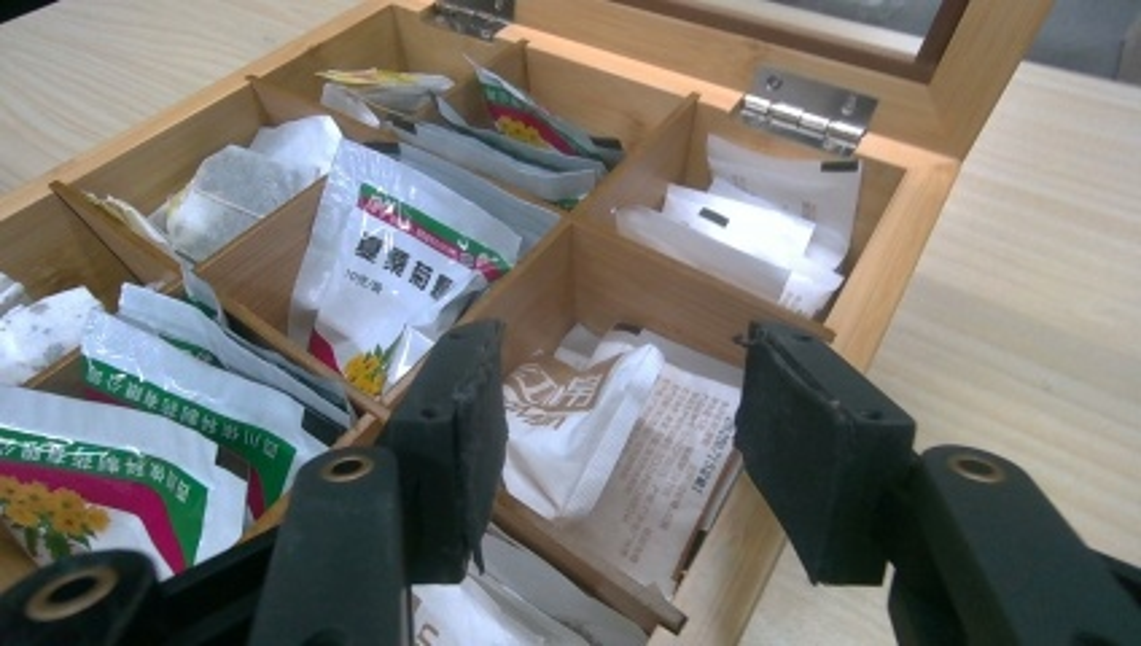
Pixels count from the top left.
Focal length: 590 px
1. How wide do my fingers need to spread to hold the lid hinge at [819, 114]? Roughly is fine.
19 millimetres
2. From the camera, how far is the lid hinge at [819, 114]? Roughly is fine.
179 millimetres
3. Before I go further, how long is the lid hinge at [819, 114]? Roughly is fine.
36 millimetres
